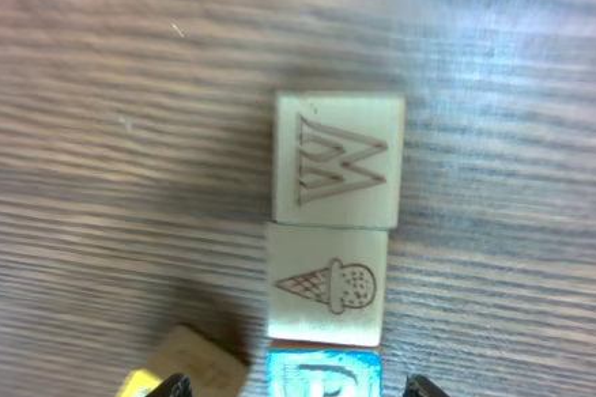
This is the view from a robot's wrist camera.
A gripper closing on the ice-cream block @ x=328, y=261 needs an opening of about 28 mm.
The camera is separated from the blue block @ x=324, y=381 by 114 mm.
